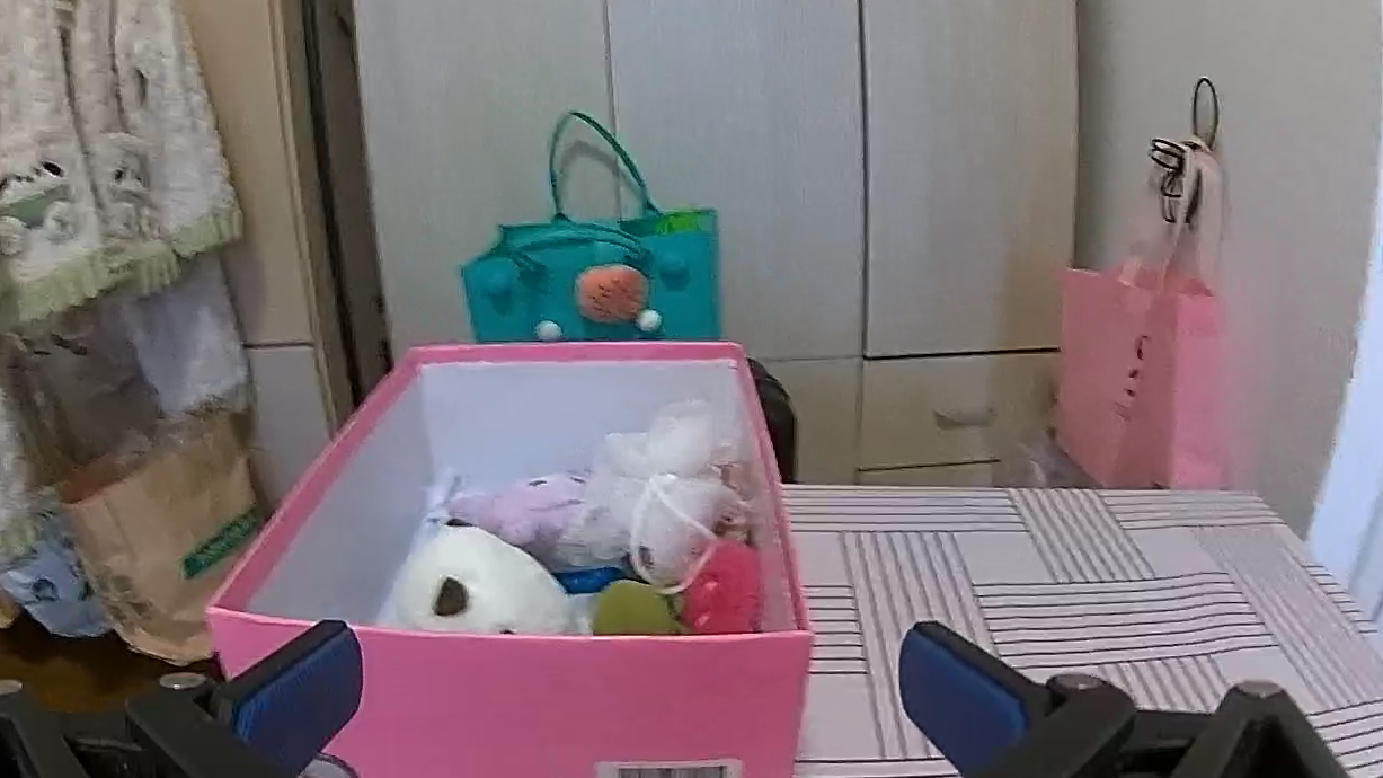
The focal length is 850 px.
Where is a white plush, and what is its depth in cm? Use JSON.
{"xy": [476, 592], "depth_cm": 35.2}
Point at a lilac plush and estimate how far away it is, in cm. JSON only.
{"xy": [522, 513], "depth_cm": 40.4}
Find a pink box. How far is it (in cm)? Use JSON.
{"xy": [497, 730], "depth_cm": 26.8}
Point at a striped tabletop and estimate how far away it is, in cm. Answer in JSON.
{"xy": [1117, 592], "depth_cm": 42.8}
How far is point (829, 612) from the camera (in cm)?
43.9
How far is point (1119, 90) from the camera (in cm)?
97.5
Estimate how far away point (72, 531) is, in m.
1.080
